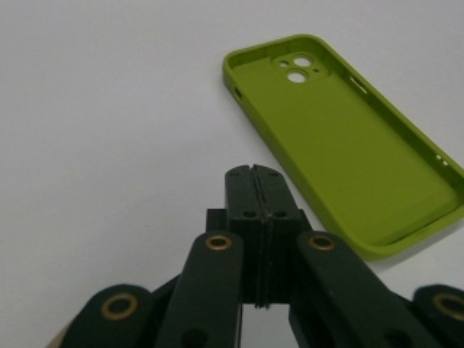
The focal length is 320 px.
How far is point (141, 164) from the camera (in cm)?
17.0
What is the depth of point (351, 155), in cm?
17.2
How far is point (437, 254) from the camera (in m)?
0.142
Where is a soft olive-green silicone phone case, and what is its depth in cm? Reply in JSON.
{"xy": [386, 189], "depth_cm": 16.1}
